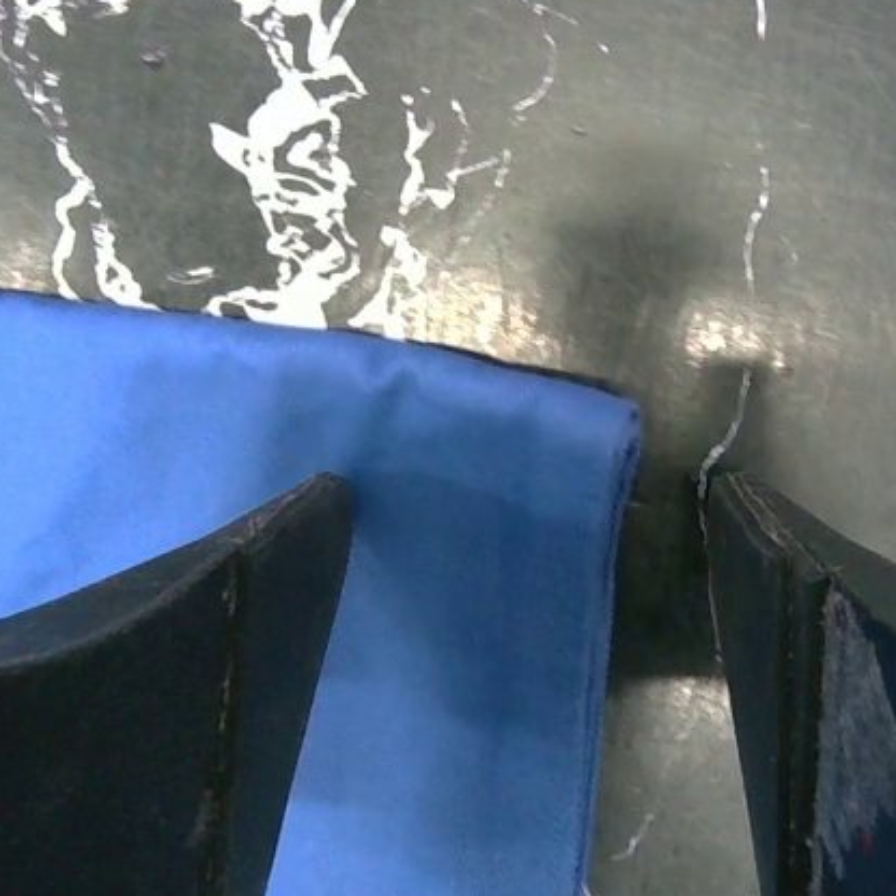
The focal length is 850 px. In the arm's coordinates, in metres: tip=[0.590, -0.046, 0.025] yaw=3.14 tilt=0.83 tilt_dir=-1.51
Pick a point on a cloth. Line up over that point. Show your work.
Cloth: at (65, 440)
Going straight down, the gripper lands at: (526, 488)
Offset right in the picture ≈ -0.083 m
Offset up in the picture ≈ 0.008 m
Picture right, in the arm's axes = (cos(yaw), sin(yaw)) = (cos(3.14), sin(3.14)) = (-1.000, 0.002)
Picture up, in the arm's axes = (-sin(yaw), cos(yaw)) = (-0.002, -1.000)
Move = offset right × picture right + offset up × picture up = -0.083 × (-1.000, 0.002) + 0.008 × (-0.002, -1.000) = (0.083, -0.008) m
Target = tip + move = (0.590, -0.046) + (0.083, -0.008) = (0.673, -0.054) m
Length of the move = √(0.083² + (-0.008)²) = 0.083 m
Lined up before the move (within 0.02 m)? 0.083 ≥ 0.02, so no
